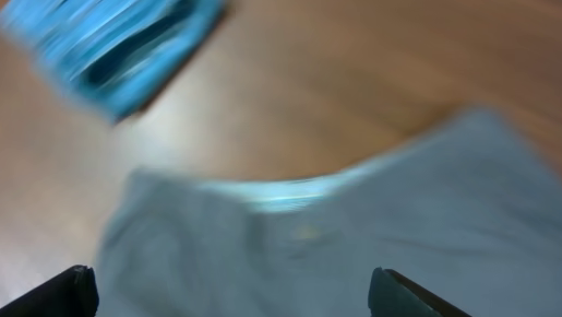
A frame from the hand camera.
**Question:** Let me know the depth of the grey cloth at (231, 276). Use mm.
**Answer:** Estimated at 361mm.

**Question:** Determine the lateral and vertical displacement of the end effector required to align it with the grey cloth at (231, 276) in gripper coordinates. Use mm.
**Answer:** Move the gripper 2mm left and 192mm down.

